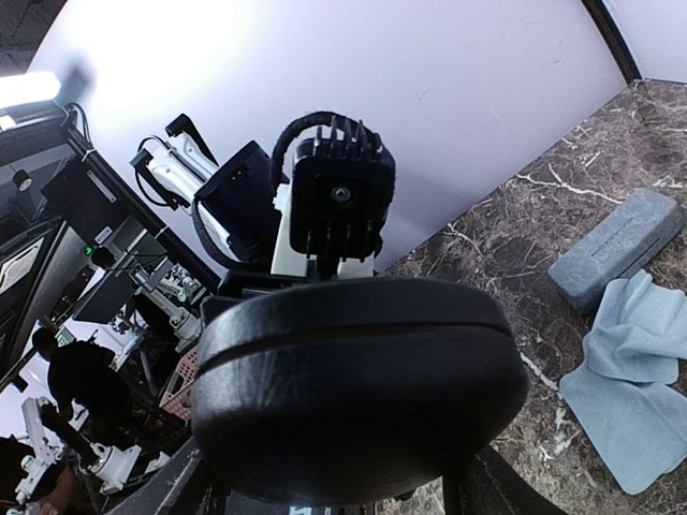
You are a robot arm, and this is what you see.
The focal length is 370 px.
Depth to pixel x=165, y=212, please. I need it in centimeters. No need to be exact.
Approximately 75 centimeters
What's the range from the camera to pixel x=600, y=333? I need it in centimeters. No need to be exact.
Approximately 26 centimeters
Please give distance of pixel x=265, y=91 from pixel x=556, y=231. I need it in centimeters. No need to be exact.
Approximately 54 centimeters
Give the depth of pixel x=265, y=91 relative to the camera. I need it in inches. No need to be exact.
Approximately 25 inches
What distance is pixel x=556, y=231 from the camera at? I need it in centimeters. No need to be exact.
Approximately 43 centimeters
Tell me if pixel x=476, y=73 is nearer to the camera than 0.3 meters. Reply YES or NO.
NO
